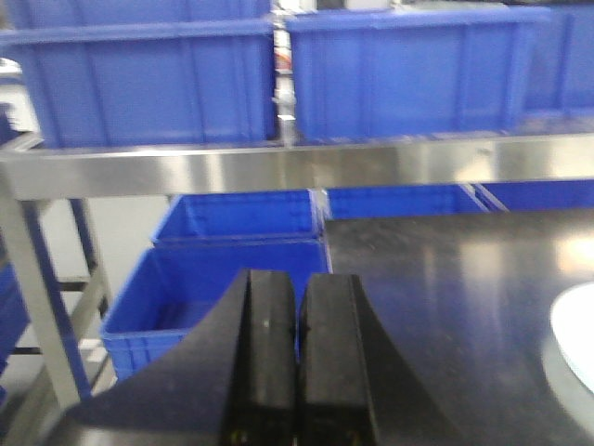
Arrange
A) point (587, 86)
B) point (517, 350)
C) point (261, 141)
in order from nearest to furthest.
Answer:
point (517, 350)
point (261, 141)
point (587, 86)

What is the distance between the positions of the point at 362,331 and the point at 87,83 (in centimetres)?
63.7

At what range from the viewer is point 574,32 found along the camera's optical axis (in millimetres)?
701

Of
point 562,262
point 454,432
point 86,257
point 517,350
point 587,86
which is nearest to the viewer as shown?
point 454,432

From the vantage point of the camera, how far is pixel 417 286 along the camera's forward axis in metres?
0.48

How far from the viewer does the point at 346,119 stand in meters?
0.66

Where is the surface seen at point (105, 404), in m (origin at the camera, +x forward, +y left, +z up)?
(0.061, 0.024, -0.027)

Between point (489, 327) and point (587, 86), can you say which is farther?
point (587, 86)

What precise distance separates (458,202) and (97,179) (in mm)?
1018

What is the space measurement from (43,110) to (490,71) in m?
0.62

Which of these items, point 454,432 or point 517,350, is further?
point 517,350

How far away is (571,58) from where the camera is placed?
2.382ft

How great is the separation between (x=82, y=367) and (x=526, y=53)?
2.859 ft

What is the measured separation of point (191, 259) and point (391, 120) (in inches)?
25.51

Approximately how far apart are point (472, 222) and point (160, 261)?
2.496ft

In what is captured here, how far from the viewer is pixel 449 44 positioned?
2.037 feet

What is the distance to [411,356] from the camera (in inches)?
15.33

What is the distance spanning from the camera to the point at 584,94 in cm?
74.7

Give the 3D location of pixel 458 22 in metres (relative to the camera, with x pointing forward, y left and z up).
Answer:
(0.605, -0.226, 0.236)

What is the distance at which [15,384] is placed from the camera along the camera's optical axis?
1229mm

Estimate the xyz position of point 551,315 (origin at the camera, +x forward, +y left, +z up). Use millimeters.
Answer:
(426, -246, -104)

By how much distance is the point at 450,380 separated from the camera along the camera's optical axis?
0.36 metres

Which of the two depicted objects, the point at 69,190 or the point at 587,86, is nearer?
the point at 69,190
